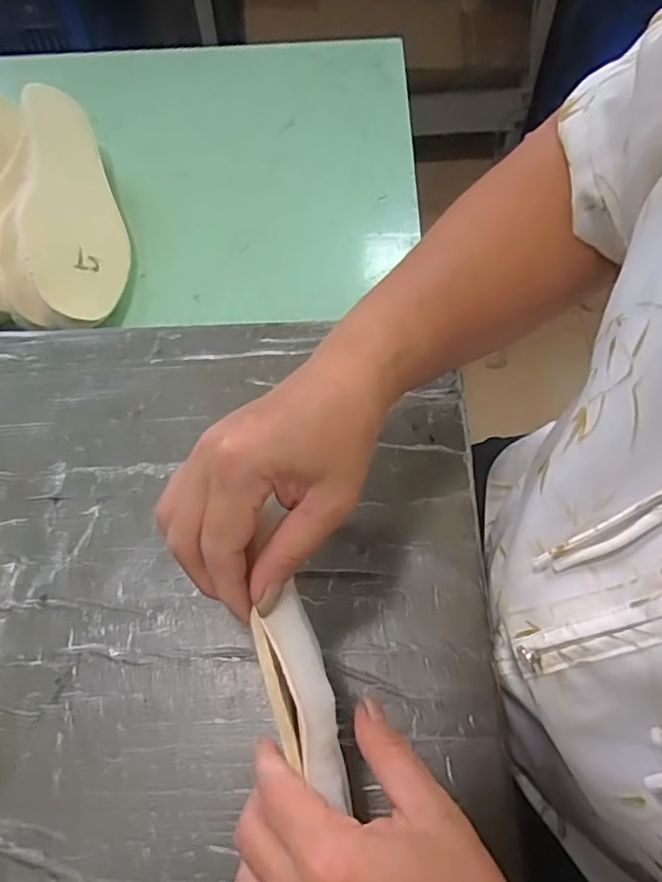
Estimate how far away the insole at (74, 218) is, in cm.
55.1
